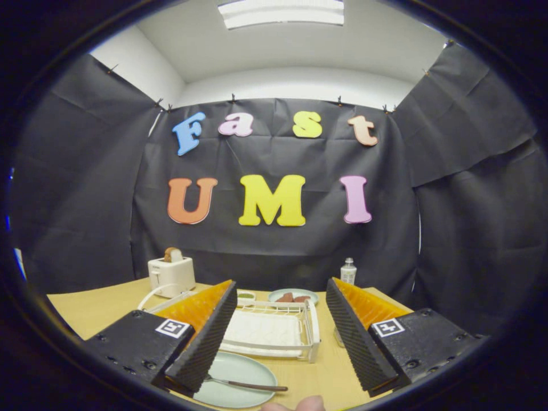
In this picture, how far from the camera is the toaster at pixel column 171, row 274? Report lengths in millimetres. 564 mm.
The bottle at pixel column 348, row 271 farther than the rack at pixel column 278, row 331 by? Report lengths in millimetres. 209 mm.
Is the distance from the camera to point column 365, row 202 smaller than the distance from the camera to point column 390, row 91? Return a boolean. True
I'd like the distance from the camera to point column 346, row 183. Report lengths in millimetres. 992 mm.
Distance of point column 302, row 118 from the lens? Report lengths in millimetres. 1126 mm.
